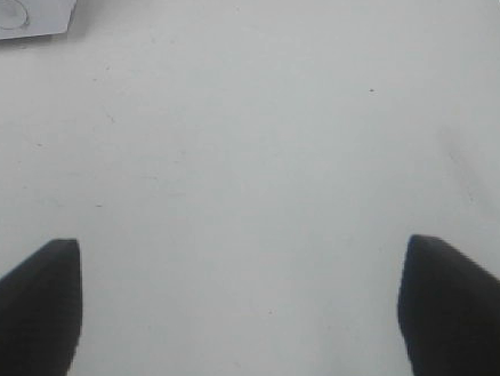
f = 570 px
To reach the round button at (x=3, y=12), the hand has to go left.
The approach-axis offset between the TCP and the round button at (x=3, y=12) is 39.9 centimetres.
